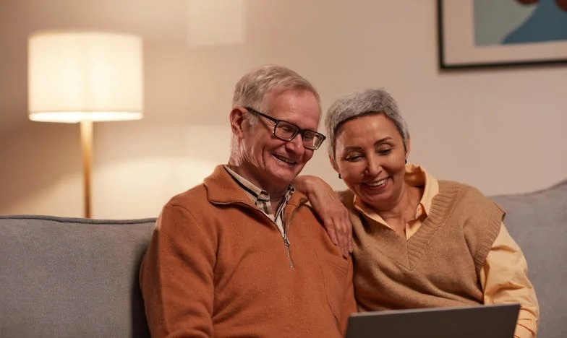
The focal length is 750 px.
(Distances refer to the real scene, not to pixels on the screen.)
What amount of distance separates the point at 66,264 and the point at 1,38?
64.2 inches

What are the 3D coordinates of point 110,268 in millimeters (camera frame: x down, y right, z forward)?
(241, -420, 1808)

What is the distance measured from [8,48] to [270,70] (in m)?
1.59

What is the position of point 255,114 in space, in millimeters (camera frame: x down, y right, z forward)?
(-138, -70, 1879)

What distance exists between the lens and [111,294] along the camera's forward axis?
178cm

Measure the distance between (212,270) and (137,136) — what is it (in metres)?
1.40

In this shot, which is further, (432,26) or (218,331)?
(432,26)

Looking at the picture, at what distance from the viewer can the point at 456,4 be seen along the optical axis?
2.91 meters

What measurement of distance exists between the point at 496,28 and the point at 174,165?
138cm

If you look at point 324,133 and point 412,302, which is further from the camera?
point 324,133

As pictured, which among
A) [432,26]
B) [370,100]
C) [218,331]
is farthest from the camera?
[432,26]

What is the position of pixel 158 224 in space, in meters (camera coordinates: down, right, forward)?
(0.13, -0.29, 1.75)

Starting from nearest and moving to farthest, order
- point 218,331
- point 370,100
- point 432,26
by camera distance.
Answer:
point 218,331 → point 370,100 → point 432,26

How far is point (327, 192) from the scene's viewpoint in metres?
2.09

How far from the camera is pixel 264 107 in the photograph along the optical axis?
1.87m

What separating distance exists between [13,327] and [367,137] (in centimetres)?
100

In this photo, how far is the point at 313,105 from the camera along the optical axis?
1.90 metres

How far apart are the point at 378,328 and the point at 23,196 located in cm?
210

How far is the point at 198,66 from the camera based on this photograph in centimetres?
299

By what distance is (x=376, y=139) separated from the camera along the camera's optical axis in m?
2.00

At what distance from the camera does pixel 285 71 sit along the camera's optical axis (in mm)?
1909

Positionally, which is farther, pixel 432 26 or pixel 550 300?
pixel 432 26

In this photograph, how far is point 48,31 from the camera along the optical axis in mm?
2639
